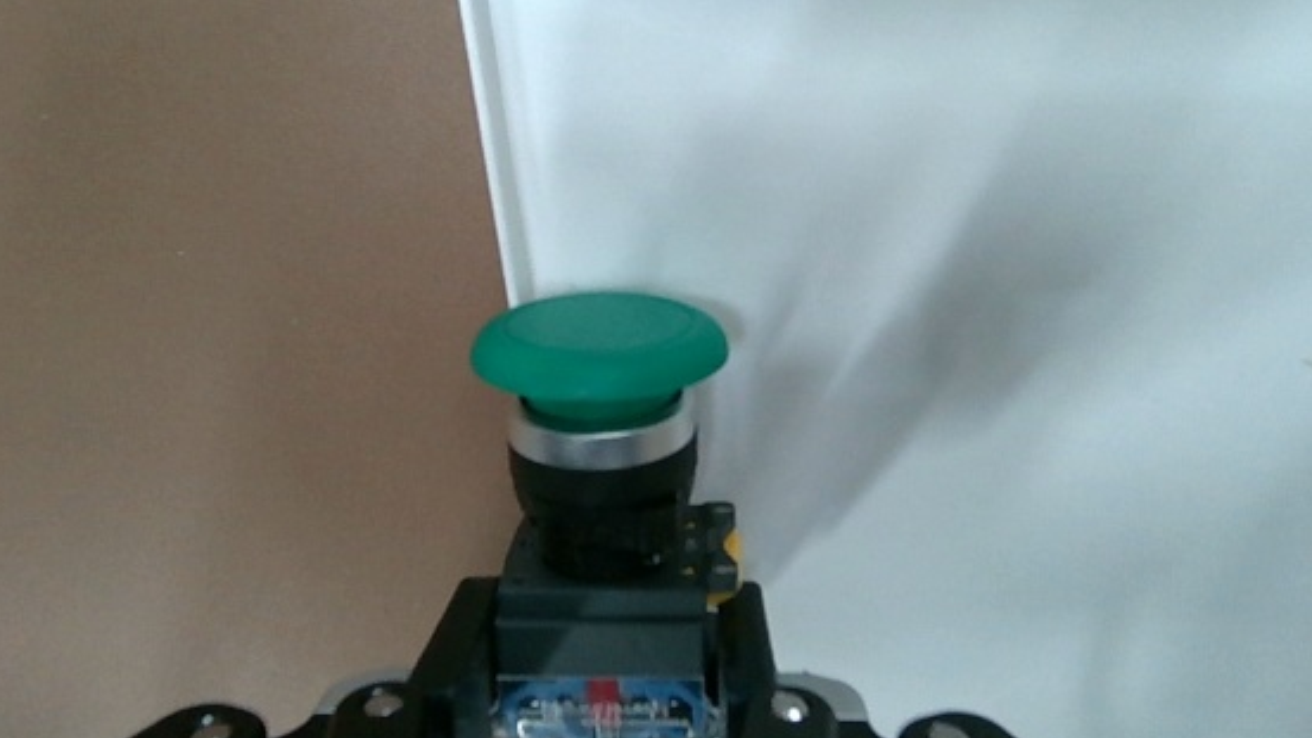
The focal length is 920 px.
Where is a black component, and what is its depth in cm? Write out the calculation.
Location: (608, 523)
Edges: (527, 517), (684, 508)
Span in the image = sqrt((684 - 527)**2 + (517 - 508)**2) = 157 px
True span ~ 2.4 cm
Distance = focal length * true span / span in the image = 920 * 2.4 / 157 = 14.1 cm
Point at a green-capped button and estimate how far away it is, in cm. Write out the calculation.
Location: (599, 359)
Edges: (473, 361), (722, 361)
Span in the image = 722 - 473 = 249 px
True span ~ 3.8 cm
Distance = focal length * true span / span in the image = 920 * 3.8 / 249 = 14.0 cm
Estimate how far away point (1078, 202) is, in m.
0.195
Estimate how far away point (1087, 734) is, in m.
0.242
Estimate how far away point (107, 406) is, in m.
0.267
